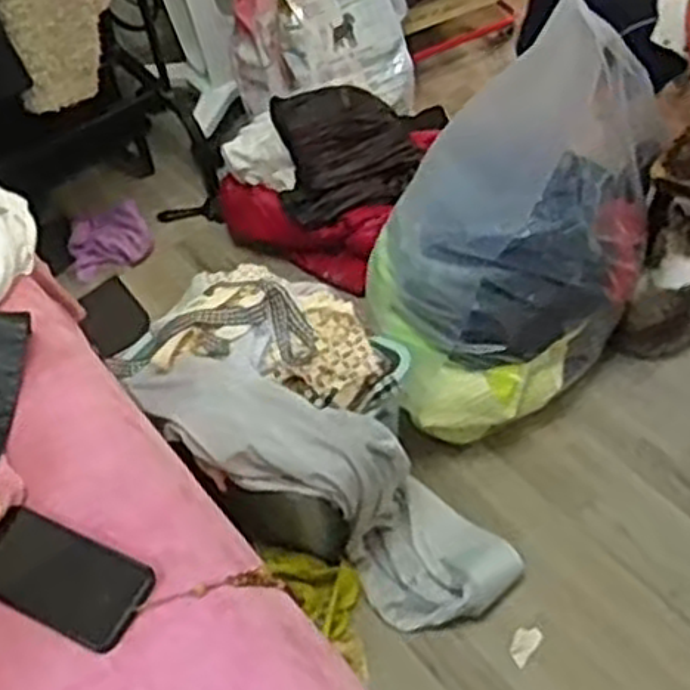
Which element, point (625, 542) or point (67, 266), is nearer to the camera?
point (625, 542)

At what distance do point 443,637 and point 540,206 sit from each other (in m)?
0.56

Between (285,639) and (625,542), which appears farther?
(625,542)

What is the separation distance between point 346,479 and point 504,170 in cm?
47.0

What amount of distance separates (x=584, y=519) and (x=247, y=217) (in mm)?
781

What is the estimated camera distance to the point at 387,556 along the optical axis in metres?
1.35

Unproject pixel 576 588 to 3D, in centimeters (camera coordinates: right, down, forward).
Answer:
(29.5, 30.1, 131.6)

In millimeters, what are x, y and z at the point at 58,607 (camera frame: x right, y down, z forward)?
(-243, 216, 875)

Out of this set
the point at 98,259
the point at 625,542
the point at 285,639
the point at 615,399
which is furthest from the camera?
the point at 98,259

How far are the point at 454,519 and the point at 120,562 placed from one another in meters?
0.58

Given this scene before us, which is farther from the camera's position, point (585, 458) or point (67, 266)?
point (67, 266)

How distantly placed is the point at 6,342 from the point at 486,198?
0.67 metres

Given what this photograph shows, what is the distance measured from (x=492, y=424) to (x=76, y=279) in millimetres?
825

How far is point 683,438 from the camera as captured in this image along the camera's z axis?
144.1cm

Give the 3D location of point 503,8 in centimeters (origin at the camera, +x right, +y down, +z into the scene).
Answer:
(36.8, -78.4, 218.2)

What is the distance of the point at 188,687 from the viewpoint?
2.663 feet

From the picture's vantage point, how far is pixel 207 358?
3.972 feet

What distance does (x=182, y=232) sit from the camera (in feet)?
6.19

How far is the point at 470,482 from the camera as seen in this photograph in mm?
1423

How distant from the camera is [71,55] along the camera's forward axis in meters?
1.43

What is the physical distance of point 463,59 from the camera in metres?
2.17

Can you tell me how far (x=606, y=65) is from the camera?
1204 millimetres

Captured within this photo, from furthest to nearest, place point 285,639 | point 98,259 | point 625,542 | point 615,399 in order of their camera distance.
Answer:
point 98,259
point 615,399
point 625,542
point 285,639
